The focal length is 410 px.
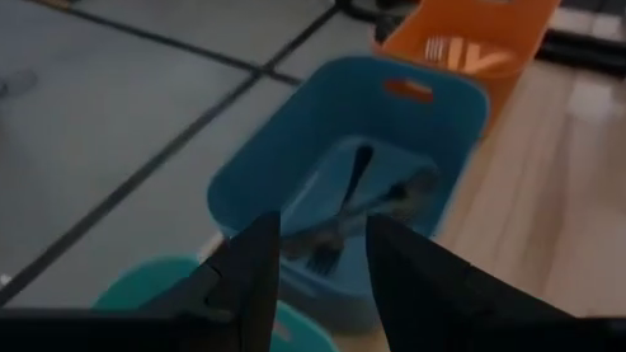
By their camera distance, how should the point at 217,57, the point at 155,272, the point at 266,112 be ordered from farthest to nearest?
the point at 217,57 → the point at 266,112 → the point at 155,272

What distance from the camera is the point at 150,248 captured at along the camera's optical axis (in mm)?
1417

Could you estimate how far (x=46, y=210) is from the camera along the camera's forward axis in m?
1.556

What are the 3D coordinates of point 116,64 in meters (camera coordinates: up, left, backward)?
(0.632, 1.117, -2.249)

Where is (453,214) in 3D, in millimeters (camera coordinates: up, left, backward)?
(-41, -153, -458)

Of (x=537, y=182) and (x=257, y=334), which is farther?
(x=537, y=182)

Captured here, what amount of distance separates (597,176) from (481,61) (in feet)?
0.772

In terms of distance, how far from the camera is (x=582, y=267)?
40.8cm

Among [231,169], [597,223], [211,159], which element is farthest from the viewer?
[211,159]

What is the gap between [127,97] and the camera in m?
2.034

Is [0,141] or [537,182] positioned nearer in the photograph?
[537,182]

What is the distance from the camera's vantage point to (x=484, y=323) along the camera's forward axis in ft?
0.190

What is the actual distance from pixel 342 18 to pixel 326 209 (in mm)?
2242

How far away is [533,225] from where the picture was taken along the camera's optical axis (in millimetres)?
443

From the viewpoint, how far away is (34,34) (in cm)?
253.8

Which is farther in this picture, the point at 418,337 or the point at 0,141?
the point at 0,141

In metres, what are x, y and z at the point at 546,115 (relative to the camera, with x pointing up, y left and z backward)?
(0.082, -0.314, -0.564)

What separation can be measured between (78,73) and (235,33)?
916 millimetres

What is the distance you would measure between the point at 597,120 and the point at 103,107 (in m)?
2.036

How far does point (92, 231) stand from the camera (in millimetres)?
1475

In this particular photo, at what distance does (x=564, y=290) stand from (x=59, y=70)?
2.591 meters

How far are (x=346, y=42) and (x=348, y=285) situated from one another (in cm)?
207.2

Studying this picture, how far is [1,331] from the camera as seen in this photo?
3.3cm
